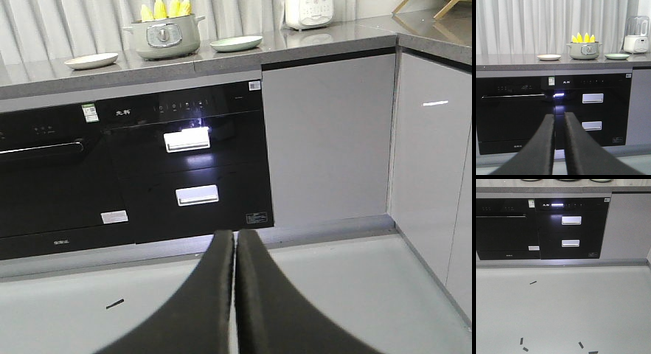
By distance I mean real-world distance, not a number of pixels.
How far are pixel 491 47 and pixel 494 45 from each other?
0.03 m

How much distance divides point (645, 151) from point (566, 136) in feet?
5.76

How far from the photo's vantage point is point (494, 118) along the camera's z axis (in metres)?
1.35

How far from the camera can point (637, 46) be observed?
1766mm

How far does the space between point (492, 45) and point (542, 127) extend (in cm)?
190.5

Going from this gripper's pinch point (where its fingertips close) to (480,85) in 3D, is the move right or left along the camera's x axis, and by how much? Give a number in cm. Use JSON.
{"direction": "left", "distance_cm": 58.3}

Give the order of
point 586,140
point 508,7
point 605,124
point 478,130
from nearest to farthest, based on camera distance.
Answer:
point 586,140 → point 478,130 → point 605,124 → point 508,7

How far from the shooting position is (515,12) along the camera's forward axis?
173.1 centimetres

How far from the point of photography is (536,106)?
1371 millimetres

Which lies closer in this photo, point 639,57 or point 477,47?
point 639,57

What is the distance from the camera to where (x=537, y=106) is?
1.37m

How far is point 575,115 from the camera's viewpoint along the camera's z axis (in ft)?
4.72

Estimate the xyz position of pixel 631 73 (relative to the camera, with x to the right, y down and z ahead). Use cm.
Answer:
(51.5, -11.0, 139.4)

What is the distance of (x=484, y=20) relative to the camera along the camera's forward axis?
1748 mm

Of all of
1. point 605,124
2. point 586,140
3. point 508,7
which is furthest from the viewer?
point 508,7

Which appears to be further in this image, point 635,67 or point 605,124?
point 605,124

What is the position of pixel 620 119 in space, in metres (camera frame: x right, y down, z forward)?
(0.461, 0.258, 1.502)

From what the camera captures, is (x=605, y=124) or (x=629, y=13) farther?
(x=629, y=13)

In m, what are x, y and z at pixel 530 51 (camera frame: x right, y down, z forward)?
(-0.344, -0.371, 1.870)

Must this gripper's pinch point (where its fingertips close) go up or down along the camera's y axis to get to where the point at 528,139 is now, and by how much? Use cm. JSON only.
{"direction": "down", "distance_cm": 38.7}

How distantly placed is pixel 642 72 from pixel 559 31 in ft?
3.01

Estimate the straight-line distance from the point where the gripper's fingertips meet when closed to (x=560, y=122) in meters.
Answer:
1.34

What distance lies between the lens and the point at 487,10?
169.8 centimetres

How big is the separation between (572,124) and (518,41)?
1.85 m

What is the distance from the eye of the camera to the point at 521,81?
4.288 ft

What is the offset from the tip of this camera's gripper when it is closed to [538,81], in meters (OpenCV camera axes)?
(-0.182, -0.071, 1.199)

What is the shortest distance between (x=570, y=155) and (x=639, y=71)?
1424mm
